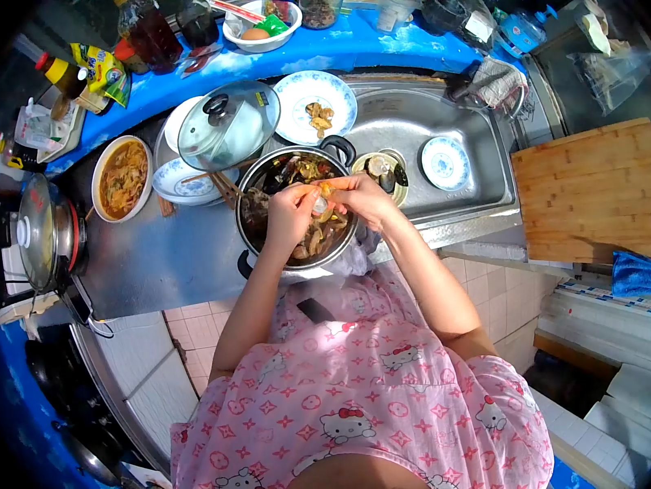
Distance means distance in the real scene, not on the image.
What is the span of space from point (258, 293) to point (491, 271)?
5.855 ft

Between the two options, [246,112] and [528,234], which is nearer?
[246,112]

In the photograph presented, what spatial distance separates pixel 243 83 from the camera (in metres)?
0.444

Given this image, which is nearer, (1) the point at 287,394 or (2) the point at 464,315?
(1) the point at 287,394

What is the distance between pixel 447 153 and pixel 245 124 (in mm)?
695

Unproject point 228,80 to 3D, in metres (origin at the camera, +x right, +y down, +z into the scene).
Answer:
(-0.213, -0.354, 0.422)

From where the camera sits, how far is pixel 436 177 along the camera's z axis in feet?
2.557

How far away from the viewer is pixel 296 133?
0.495 metres

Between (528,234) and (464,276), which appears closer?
(528,234)

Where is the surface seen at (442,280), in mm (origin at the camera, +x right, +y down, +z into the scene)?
(167, 51, 325)

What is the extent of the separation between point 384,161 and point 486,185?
0.401m

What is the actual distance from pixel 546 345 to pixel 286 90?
2.527 metres

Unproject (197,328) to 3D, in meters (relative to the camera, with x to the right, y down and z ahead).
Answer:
(-0.797, 0.512, 1.329)

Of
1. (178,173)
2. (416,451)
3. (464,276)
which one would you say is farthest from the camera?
(464,276)

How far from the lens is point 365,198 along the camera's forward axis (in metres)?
0.332

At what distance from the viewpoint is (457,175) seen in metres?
0.779

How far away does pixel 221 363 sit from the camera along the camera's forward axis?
0.333 meters

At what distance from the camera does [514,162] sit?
61.1cm

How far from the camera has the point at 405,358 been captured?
260 mm

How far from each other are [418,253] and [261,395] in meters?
0.271

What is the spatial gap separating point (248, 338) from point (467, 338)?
1.070 feet

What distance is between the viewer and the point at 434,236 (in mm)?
607

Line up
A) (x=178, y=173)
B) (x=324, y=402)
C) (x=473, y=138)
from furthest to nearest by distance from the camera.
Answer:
1. (x=473, y=138)
2. (x=178, y=173)
3. (x=324, y=402)
